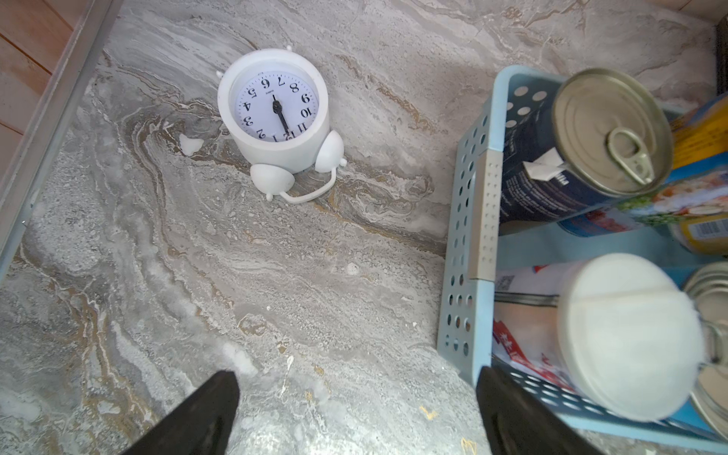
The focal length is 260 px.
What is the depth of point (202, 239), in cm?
21.5
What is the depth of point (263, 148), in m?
0.193
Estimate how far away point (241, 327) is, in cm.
20.6
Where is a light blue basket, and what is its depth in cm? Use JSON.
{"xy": [544, 245], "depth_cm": 24.2}
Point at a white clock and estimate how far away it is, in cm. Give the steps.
Position in the image: (271, 90)
Endpoints: (238, 147), (327, 102)
Size in the image = √((327 - 238)² + (147 - 102)²) = 100 px
Real size ≈ 7.7 cm
Depth = focal length × real size / size in the image = 260 × 7.7 / 100 = 20.0 cm
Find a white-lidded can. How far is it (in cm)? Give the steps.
Position in the image: (597, 323)
Endpoints: (568, 389), (629, 254)
Size in the image = √((629 - 568)² + (389 - 254)²) = 148 px
Real size ≈ 6.4 cm
Depth = focal length × real size / size in the image = 260 × 6.4 / 148 = 11.2 cm
